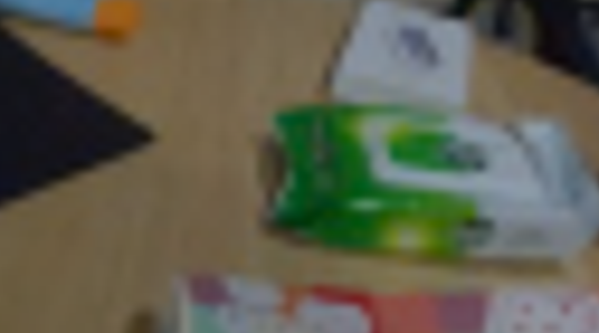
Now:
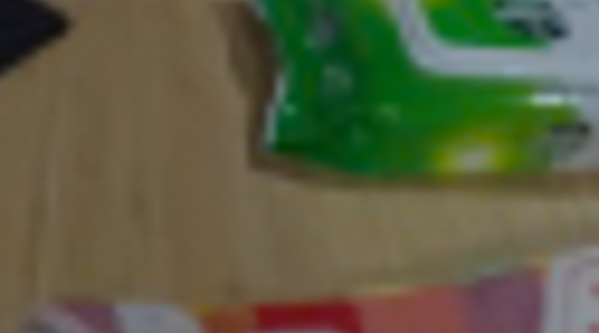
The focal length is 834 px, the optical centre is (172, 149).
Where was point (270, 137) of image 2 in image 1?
[274, 215]
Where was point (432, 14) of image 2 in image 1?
[392, 148]
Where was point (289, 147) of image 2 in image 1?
[285, 221]
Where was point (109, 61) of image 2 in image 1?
[178, 163]
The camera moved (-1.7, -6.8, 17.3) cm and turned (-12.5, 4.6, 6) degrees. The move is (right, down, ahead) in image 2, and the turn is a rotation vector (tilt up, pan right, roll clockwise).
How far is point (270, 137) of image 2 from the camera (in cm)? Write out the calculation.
Match in image 1: (274, 215)
Lens distortion: small
Corrected for the turn = (274, 215) rotated by (12.5, -4.6, -6) degrees = (204, 25)
Disparity in y = 25 − 137 = -112 px
Pixels from centre = 25 − 149 = -124 px
Depth = (focal length × move down − pixels from centre × move ahead) / disparity = (834 × (-6.8) − (-124) × 17.3) / (-112) = (-5671.2 − (-2145.2)) / (-112) = -3526 / (-112) = 31.5 cm
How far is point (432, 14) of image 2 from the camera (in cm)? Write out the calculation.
Match in image 1: (392, 148)
Lens distortion: too large to triangulate
Depth by eye ≈ 33.0 cm
